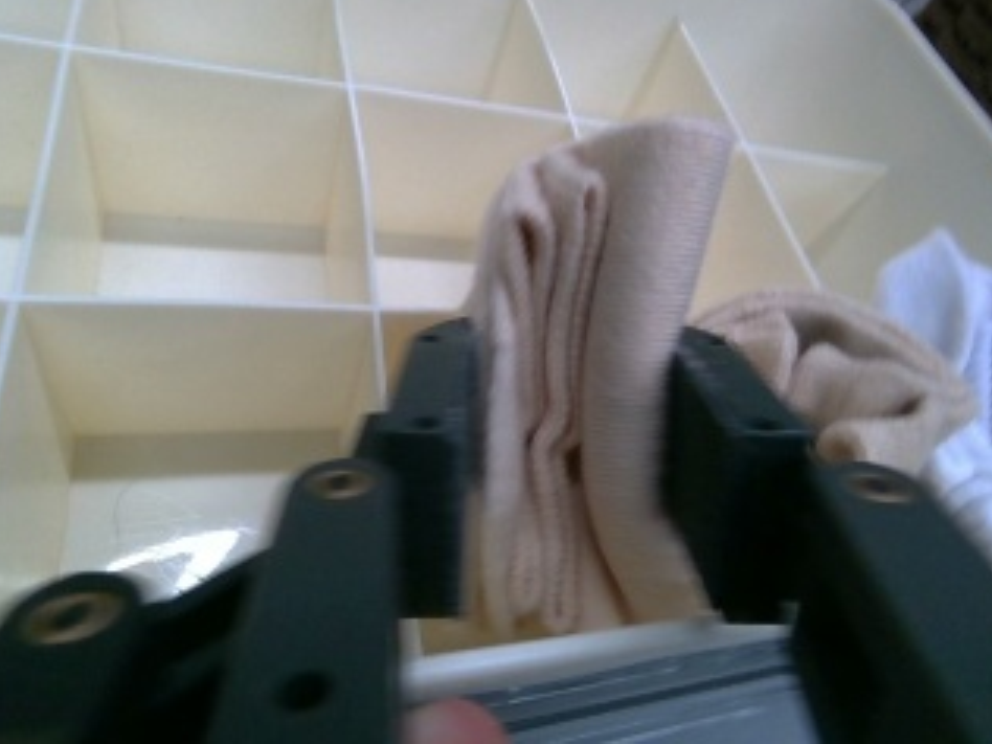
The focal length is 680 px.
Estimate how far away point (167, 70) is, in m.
0.146
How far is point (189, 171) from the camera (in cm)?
16.9
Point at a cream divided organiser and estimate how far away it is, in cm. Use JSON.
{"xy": [164, 180], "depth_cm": 17.0}
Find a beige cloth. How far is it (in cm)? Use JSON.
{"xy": [877, 390], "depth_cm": 12.2}
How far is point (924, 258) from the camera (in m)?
0.158
